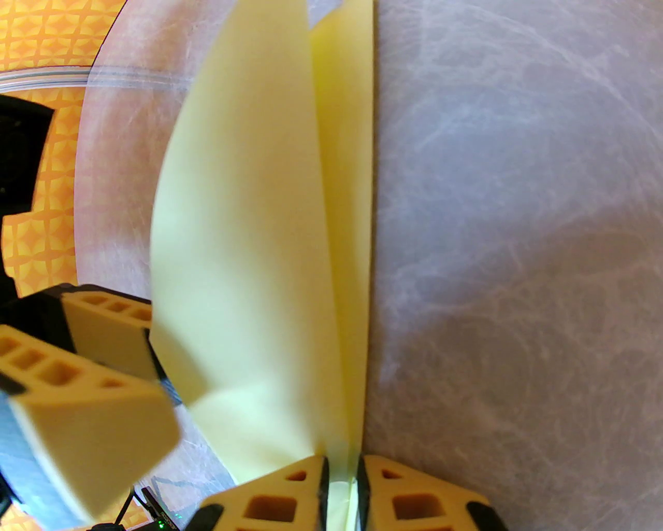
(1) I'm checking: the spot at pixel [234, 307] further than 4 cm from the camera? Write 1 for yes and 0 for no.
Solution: 1
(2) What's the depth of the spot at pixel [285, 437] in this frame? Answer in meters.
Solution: Approximately 0.093 m
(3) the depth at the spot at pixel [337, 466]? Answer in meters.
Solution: Approximately 0.090 m
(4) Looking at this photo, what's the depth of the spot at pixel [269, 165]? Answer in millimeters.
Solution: Approximately 76 mm
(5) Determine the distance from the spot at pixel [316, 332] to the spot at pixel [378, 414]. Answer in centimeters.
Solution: Approximately 2.6 cm
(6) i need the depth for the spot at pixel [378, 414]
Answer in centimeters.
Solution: Approximately 8.3 cm
